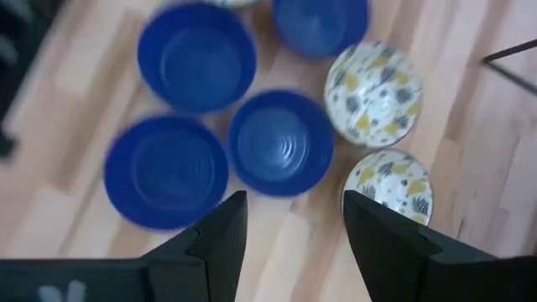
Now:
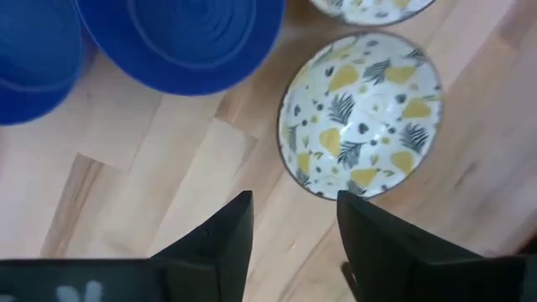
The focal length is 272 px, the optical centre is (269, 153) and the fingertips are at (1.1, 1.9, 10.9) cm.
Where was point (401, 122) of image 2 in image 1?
[408, 197]
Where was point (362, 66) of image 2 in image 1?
[376, 167]
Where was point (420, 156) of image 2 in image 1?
[428, 216]
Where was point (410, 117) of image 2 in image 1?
[413, 193]
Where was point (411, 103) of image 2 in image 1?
[411, 184]
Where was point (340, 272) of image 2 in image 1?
out of view
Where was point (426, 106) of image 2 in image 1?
[422, 185]
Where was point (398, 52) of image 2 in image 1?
[397, 157]
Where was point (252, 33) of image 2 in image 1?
[310, 157]
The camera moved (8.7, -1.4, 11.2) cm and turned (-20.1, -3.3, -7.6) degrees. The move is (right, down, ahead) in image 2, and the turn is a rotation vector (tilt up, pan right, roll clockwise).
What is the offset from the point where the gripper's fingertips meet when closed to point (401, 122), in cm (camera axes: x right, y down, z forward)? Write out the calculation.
Same point in image 1: (408, 197)
Lens distortion: small, but the shift is too small to rely on once the turn is undone
Depth by eye ~ 21.4 cm
Right of the camera = (x - centre x) * depth / focal length = (401 - 269) * 21.4 / 272 = 10.4 cm
Down from the camera = (y - centre y) * depth / focal length = (122 - 153) * 21.4 / 272 = -2.4 cm
Offset = (right, down, depth) - fingertips = (10.4, -2.4, 21.4) - (1.1, 1.9, 10.9) = (9.3, -4.3, 10.5) cm
Between the fingers? no
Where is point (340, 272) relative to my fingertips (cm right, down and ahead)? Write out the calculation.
Same point in image 1: out of view, so can't triangulate
Depth by eye ~ 29.9 cm
Right of the camera ~ 7.9 cm
Down from the camera ~ 13.2 cm
Offset = (right, down, depth) - fingertips = (7.9, 13.2, 29.9) - (1.1, 1.9, 10.9) = (6.8, 11.3, 19.0) cm
Between the fingers? no
